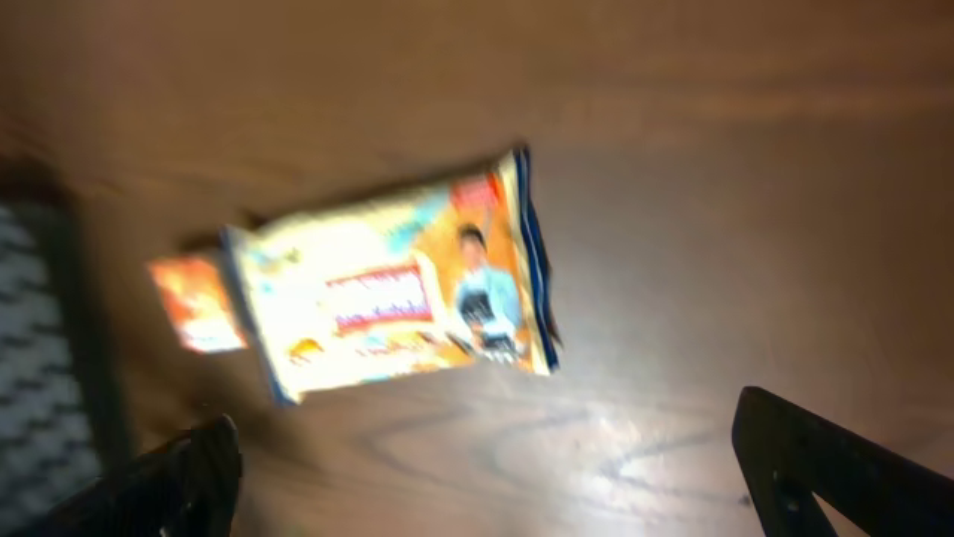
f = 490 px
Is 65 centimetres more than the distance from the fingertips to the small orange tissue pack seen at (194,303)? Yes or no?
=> Yes.
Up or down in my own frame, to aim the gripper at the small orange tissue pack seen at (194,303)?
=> Down.
